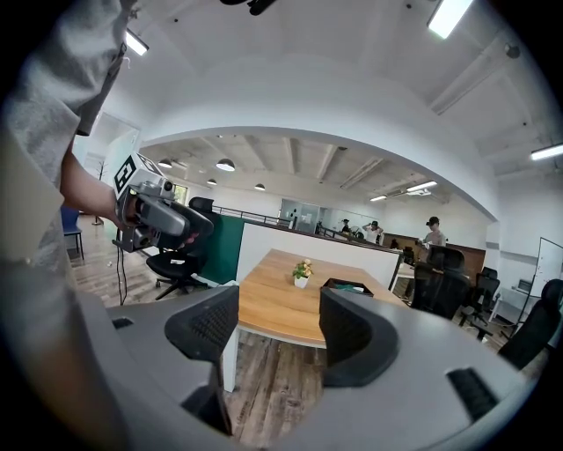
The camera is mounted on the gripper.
How far does the tissue box at pixel column 347, row 286 sit from the surface at column 342, row 159?
(A) 7.55 m (B) 4.78 m
B
Tell me the distance between the camera and the surface at column 276, row 265.
(A) 1.76 m (B) 0.95 m (C) 3.27 m (D) 6.09 m
B
What's the camera depth reading for the tissue box at pixel column 347, row 286?
(A) 0.20 m (B) 0.29 m (C) 0.41 m (D) 0.59 m
D
Depth-wise, the surface at column 342, row 159 or the surface at column 281, row 100: which comes first?
(A) the surface at column 342, row 159 (B) the surface at column 281, row 100
B
Distance of the surface at column 297, row 121 from camera < 0.7 m?
(A) Yes (B) No
B
Now find how far the surface at column 297, row 121 is from the surface at column 376, row 156.
(A) 0.61 m (B) 1.12 m
B
what depth is the surface at column 338, row 136 at
(A) 1.32 m (B) 2.19 m (C) 0.79 m
A
Give me the depth of the surface at column 253, row 188.
(A) 9.25 m (B) 4.36 m (C) 6.35 m
C
